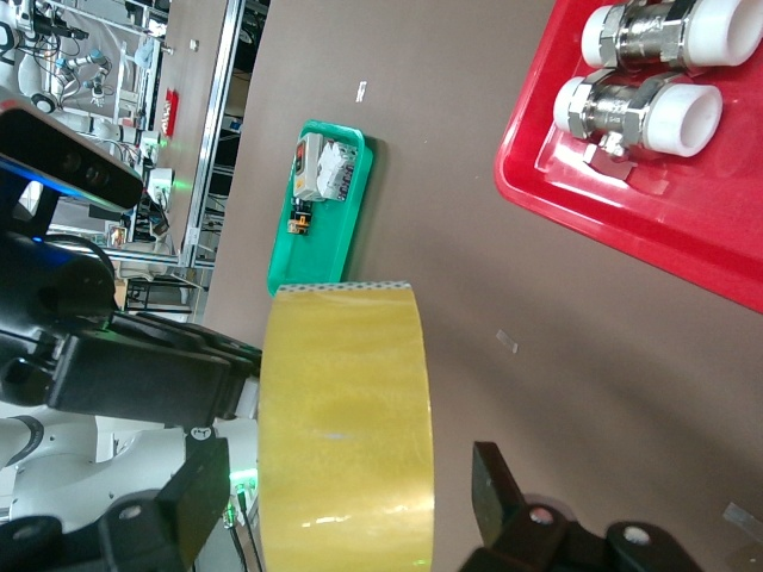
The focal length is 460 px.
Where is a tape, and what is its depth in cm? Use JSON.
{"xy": [347, 417], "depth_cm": 13.4}
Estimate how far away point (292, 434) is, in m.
0.13
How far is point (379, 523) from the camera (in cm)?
12.9
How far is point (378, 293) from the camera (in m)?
0.16
